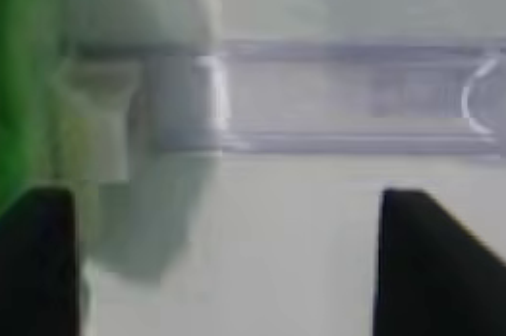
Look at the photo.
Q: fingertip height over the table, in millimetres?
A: Around 152 mm
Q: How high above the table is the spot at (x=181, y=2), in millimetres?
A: Around 0 mm
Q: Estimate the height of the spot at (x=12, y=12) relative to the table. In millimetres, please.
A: Around 66 mm
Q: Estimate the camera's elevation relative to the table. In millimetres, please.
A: Around 264 mm
